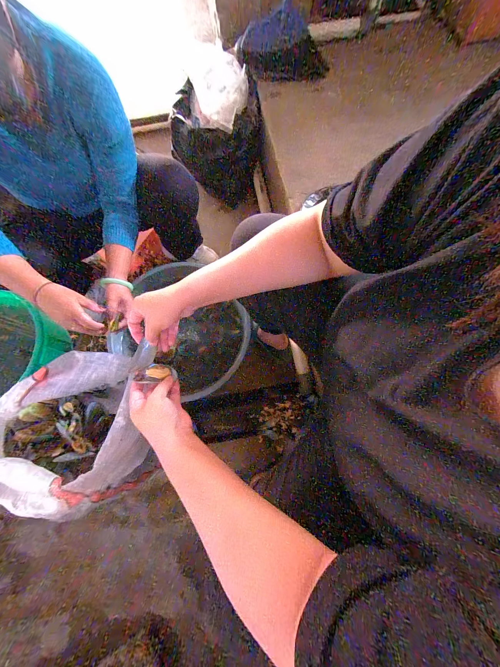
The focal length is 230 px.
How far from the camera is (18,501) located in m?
0.449

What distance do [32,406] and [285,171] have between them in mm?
1044

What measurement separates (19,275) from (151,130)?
3.746 feet

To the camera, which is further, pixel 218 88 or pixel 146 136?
pixel 146 136

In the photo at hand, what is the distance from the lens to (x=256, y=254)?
0.364 meters

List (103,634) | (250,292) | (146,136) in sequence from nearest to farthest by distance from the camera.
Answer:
(250,292), (103,634), (146,136)

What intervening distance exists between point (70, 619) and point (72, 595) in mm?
49

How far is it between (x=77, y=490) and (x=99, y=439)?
135 millimetres

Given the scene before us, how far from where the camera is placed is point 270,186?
3.158 ft

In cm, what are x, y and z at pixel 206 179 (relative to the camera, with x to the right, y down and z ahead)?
(-18.6, -66.4, 100.7)

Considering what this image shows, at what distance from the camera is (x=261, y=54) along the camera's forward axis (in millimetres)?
860

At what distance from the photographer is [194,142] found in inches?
35.61

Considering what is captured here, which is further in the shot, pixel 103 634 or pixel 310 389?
pixel 103 634

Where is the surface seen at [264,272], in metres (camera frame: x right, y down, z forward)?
(0.024, -0.097, 0.376)

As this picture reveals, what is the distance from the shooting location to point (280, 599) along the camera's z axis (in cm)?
22.8

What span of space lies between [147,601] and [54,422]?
615 mm

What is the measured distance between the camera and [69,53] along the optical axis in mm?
428

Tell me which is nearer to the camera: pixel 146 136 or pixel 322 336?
pixel 322 336

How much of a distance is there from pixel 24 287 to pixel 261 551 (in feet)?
2.073

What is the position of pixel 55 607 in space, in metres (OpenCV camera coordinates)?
(-0.569, 0.800, 0.684)

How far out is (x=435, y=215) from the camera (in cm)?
23.1

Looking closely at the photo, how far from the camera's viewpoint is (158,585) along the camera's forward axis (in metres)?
0.690

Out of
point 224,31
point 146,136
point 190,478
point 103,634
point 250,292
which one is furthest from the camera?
point 146,136
